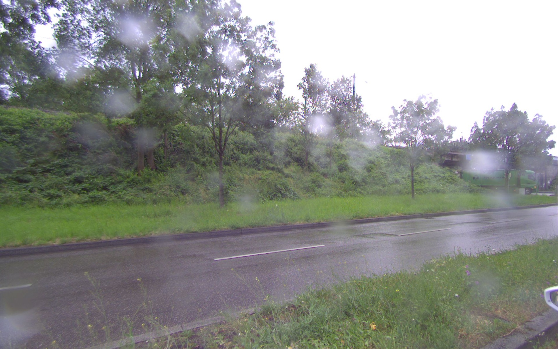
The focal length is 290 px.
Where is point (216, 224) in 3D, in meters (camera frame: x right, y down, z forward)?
(-2.16, 1.54, 9.55)

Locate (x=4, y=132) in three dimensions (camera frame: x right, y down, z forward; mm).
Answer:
(-15928, -2464, 16481)

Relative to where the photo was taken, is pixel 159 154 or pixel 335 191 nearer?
pixel 159 154

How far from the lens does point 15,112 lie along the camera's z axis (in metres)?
18.4

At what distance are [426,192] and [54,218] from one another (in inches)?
982

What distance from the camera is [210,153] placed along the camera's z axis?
21139 mm

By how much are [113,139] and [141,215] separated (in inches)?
381

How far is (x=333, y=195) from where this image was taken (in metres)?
19.4

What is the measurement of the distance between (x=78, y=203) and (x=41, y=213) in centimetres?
234

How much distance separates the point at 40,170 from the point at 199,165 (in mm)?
8326

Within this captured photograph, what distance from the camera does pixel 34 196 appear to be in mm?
12313

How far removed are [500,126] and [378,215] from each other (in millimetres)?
25832

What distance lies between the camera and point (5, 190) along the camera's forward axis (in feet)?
39.8

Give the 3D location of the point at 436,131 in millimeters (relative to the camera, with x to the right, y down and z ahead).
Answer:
(10373, -2903, 19143)

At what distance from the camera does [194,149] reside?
65.4 feet

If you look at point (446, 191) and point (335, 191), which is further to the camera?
point (446, 191)

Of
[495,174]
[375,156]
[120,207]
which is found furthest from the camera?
[495,174]

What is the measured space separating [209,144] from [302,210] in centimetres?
1127

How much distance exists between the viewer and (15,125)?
16.8 m

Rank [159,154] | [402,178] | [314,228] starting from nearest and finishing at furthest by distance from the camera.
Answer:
[314,228] → [159,154] → [402,178]

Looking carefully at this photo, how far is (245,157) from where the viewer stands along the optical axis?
71.0 ft

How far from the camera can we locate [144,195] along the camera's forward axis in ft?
48.6

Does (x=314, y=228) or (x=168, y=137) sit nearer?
(x=314, y=228)
